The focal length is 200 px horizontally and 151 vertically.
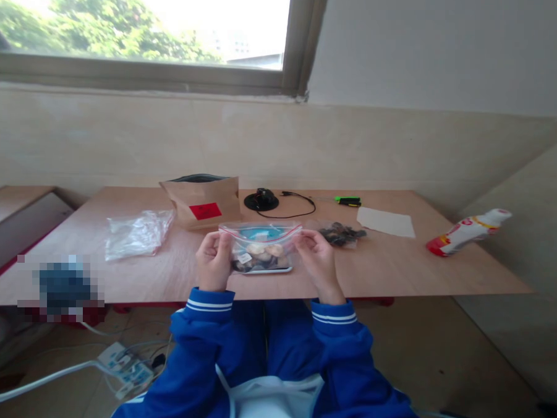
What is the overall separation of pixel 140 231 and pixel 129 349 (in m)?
0.692

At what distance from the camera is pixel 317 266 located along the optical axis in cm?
29.9

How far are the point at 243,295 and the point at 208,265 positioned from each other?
0.630 feet

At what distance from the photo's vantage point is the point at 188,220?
1.738 feet

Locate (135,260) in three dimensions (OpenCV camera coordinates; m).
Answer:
(-0.357, 0.171, 0.469)

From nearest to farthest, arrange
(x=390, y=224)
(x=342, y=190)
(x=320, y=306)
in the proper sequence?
(x=320, y=306) → (x=390, y=224) → (x=342, y=190)

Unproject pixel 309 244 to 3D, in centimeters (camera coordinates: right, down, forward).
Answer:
(5.2, 8.1, 33.5)

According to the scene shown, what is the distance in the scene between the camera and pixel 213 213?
517 millimetres

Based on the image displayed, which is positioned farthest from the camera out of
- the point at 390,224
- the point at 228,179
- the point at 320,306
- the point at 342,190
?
the point at 342,190

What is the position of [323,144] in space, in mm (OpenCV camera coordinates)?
(141, -272, 648)

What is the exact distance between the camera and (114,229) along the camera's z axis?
50.5cm

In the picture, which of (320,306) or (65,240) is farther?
(65,240)

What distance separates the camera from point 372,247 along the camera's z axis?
56.2 centimetres

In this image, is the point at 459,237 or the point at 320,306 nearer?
the point at 320,306

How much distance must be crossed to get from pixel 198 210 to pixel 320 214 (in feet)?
1.300

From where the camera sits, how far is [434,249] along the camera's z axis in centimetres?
56.0

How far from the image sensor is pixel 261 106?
1.806 feet

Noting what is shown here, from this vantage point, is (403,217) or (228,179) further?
(403,217)

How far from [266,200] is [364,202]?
0.366m

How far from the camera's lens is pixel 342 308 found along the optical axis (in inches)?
11.03

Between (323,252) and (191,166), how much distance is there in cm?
58.7

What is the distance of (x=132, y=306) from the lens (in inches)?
33.06

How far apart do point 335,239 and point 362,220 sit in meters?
0.186
